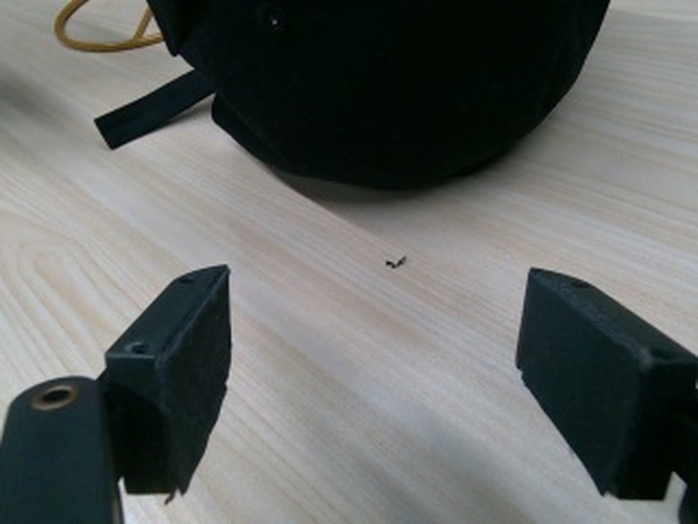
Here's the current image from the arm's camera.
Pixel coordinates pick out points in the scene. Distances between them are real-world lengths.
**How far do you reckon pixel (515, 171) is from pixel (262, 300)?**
Roughly 11.1 cm.

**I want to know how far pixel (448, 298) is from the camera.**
Looks like 15.7 cm.

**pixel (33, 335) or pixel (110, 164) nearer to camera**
Pixel (33, 335) is the nearer one.

